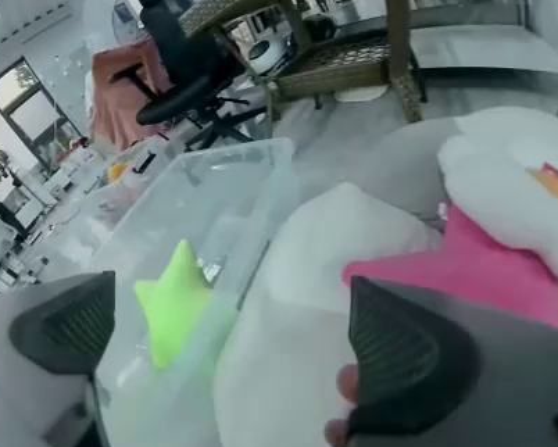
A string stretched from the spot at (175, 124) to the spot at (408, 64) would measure 2.35 m.
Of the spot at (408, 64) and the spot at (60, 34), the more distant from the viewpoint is the spot at (60, 34).
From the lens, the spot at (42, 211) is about 2.26 m away.
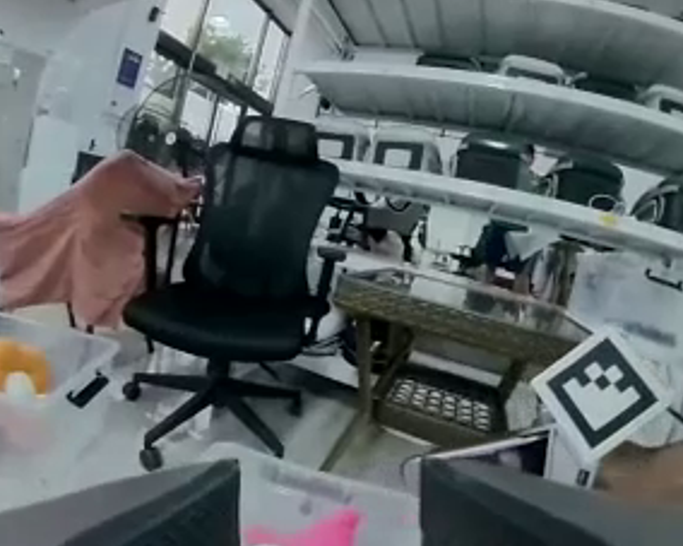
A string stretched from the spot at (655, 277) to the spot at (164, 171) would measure 1.90 m.
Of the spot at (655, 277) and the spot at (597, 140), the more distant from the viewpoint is the spot at (597, 140).
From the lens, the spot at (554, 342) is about 0.66 m away.
